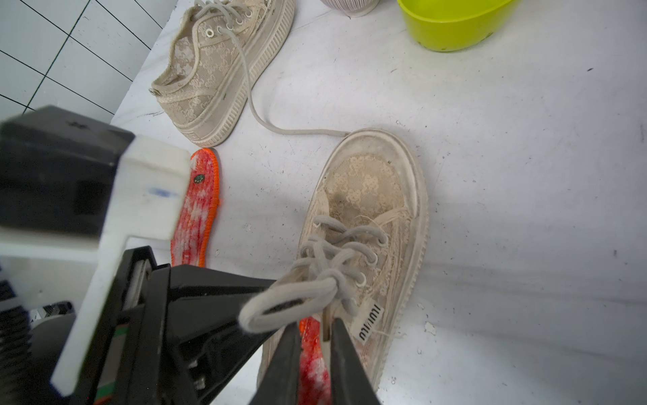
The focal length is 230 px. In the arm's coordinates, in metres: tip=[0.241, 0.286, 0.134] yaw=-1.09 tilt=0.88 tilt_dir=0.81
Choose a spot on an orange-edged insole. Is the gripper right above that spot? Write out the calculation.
Orange-edged insole: at (189, 241)
Going straight down, the gripper lands at: (351, 317)
Gap right in the picture ≈ -0.212 m
Gap up in the picture ≈ 0.069 m
Picture right, in the arm's axes = (cos(yaw), sin(yaw)) = (cos(-1.09), sin(-1.09)) = (0.462, -0.887)
Picture up, in the arm's axes = (-sin(yaw), cos(yaw)) = (0.887, 0.462)
Move = gap right * picture right + gap up * picture up = -0.212 * (0.462, -0.887) + 0.069 * (0.887, 0.462) = (-0.037, 0.220) m
Goal = tip + move = (0.241, 0.286) + (-0.037, 0.220) = (0.204, 0.506) m
Length of the move = sqrt((-0.037)^2 + 0.220^2) = 0.223 m
Lined up (within 0.02 m)? 0.223 >= 0.02, so no
